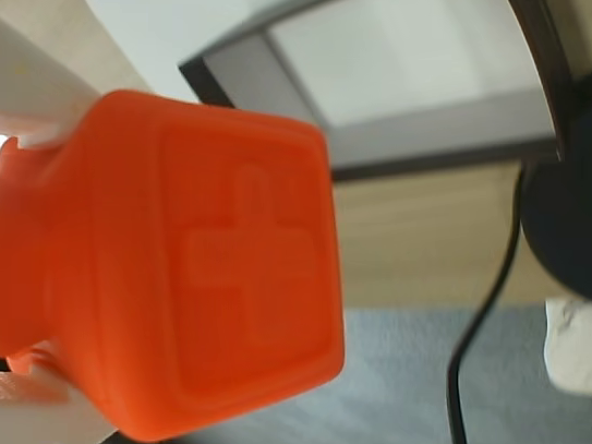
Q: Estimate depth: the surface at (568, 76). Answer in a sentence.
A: Its depth is about 18.3 cm.
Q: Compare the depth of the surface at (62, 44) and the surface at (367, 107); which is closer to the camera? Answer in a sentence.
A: The surface at (367, 107) is in front.
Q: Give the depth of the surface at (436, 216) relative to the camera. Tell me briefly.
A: Looks like 30.4 cm.
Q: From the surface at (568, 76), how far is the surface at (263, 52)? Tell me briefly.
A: roughly 16.0 cm
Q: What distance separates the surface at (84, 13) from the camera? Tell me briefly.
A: Roughly 31.2 cm from the viewpoint.
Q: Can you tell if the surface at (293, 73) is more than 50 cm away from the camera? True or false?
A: false
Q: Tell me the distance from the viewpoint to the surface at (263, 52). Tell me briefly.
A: Approximately 26.1 cm.
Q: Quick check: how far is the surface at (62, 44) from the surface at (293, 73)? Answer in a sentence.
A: They're about 21.5 cm apart.
